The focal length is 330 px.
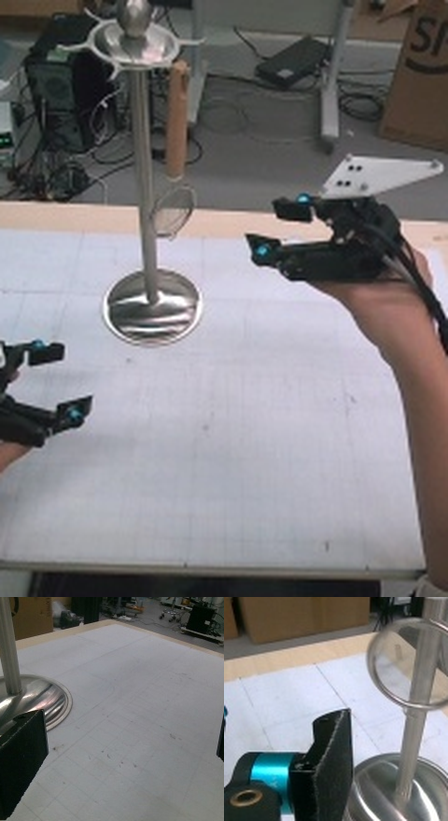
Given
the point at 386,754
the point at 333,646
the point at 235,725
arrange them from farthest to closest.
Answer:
the point at 333,646, the point at 235,725, the point at 386,754

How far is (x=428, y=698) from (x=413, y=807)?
0.603ft

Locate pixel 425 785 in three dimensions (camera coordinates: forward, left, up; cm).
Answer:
(39.2, -10.9, -9.3)

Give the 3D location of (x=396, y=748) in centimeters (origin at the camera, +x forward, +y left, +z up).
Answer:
(45.5, -8.4, -5.4)

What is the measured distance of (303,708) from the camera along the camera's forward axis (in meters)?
0.530

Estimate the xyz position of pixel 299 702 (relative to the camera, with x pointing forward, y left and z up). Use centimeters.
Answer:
(54.1, 5.3, 1.0)

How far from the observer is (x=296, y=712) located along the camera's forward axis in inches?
20.53

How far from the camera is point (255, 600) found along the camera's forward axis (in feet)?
6.155

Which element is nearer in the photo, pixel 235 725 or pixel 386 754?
pixel 386 754

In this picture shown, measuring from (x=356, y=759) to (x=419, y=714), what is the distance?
0.173 meters

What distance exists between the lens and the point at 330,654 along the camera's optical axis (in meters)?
0.690

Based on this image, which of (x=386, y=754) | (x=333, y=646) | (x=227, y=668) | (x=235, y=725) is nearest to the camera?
(x=386, y=754)

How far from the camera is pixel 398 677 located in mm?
226

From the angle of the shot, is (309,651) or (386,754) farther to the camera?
(309,651)

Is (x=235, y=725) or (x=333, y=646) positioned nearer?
(x=235, y=725)

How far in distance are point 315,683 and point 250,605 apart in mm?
1450

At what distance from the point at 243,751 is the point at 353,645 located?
350 mm

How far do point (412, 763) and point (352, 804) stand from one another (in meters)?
0.092

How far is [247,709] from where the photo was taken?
0.529m

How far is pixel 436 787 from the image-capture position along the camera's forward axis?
1.269 ft

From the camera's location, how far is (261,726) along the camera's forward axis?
500mm

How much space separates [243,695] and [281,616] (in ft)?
4.965

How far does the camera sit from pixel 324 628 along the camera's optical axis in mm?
2135
